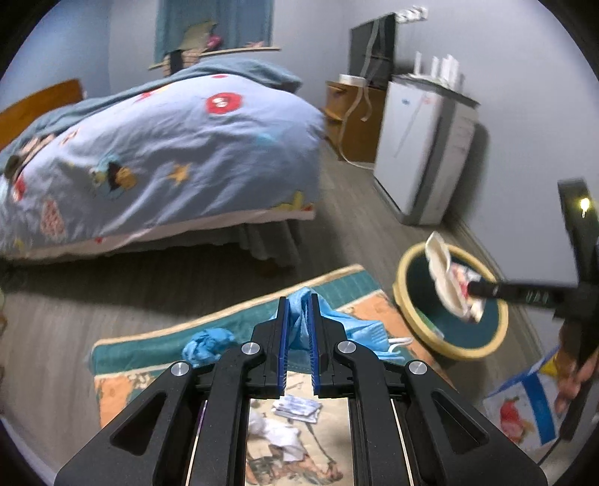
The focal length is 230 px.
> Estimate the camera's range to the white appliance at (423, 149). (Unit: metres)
Roughly 0.70 m from the viewpoint.
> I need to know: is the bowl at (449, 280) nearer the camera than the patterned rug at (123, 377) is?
Yes.
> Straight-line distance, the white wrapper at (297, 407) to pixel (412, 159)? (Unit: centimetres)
About 89 cm.
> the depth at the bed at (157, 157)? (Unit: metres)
It's roughly 0.39 m from the lens.
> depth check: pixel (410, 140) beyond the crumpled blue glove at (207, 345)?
Yes.
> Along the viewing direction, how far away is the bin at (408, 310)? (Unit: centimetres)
32 cm.
